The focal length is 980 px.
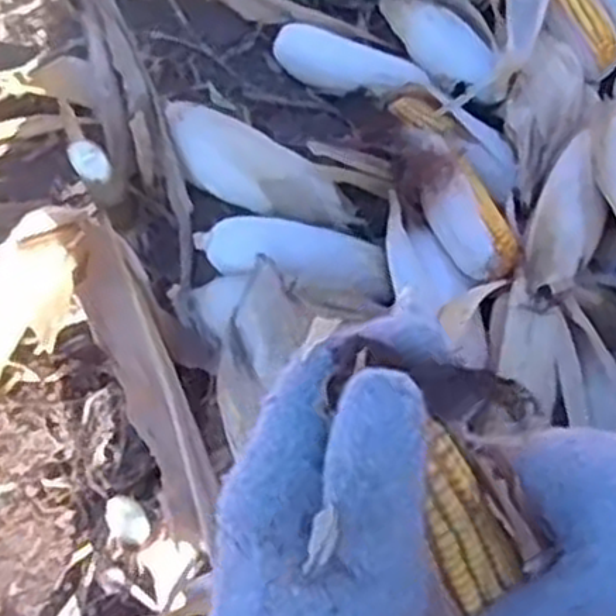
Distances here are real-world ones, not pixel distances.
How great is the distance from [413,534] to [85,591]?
584 mm

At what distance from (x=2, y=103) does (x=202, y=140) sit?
0.828 feet

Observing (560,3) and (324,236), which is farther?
(560,3)

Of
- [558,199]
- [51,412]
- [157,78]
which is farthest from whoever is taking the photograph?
[157,78]

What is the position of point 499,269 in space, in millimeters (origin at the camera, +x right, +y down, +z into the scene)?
(159, -32, 805)

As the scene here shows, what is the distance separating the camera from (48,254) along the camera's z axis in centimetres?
86.7

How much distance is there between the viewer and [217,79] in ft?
3.340

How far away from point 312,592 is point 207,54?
815 millimetres

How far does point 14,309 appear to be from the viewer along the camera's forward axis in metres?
0.883

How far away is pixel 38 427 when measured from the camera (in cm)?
89.0

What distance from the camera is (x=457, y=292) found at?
2.682 feet

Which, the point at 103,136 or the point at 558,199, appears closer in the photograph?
the point at 558,199

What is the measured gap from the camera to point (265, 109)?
100.6 cm

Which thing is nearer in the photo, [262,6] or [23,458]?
[23,458]

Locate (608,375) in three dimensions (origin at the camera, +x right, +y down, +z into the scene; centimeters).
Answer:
(25.0, 5.6, 79.9)

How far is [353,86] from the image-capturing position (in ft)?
3.188

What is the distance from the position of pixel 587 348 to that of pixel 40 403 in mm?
484

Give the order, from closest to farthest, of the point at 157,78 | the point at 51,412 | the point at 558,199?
1. the point at 558,199
2. the point at 51,412
3. the point at 157,78

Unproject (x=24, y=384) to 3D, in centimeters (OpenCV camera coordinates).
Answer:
(-25.4, 6.9, 90.5)

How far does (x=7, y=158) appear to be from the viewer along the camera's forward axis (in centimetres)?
103.6

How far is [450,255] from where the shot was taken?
2.717 ft

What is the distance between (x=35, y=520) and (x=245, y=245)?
0.296m

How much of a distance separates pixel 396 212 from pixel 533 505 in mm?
545
